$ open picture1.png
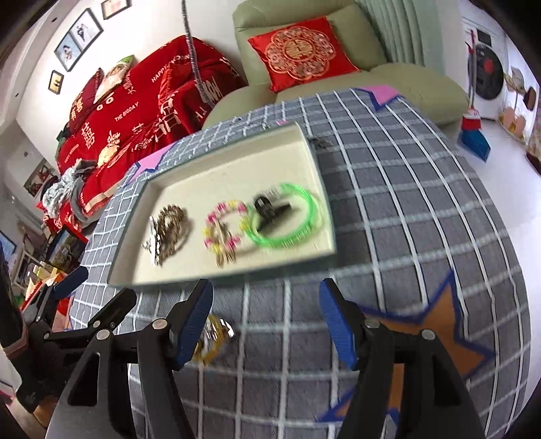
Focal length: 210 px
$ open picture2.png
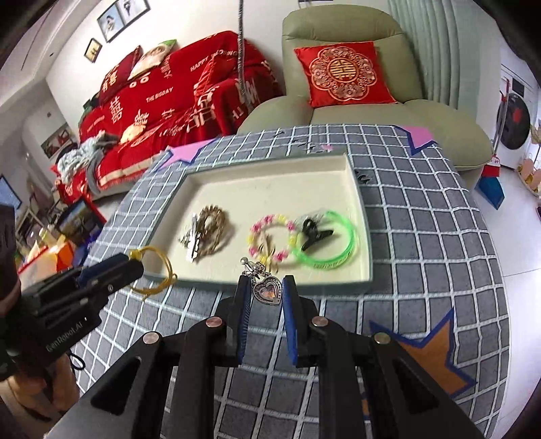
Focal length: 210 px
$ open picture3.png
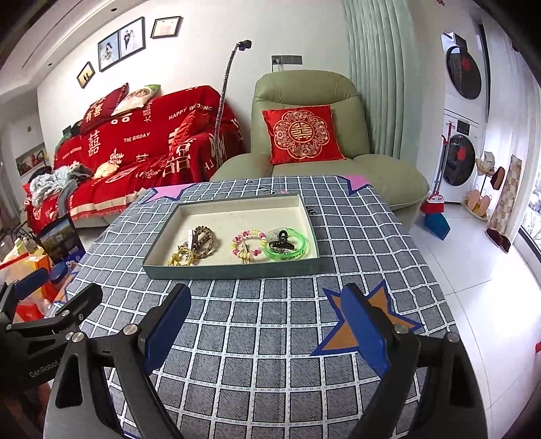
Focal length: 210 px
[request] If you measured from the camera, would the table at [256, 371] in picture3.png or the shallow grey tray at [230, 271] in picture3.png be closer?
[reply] The table
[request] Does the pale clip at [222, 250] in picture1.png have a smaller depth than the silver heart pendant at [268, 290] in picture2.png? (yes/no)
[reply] No
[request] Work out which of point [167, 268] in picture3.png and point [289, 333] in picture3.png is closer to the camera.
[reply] Point [289, 333] in picture3.png
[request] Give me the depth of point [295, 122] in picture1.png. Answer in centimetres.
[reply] 26.2 cm
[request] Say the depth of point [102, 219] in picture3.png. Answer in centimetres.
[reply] 125.4 cm
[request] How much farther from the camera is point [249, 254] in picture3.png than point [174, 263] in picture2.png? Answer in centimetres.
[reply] 6.9 cm
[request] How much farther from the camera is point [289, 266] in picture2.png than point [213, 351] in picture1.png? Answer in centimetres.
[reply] 7.7 cm
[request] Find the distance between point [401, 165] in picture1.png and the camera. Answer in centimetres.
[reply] 20.3 cm
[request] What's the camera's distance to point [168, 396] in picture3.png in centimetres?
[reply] 16.5 cm
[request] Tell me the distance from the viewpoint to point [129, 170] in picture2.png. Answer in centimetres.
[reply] 117.9 cm
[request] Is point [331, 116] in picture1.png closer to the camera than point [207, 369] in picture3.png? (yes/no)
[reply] No
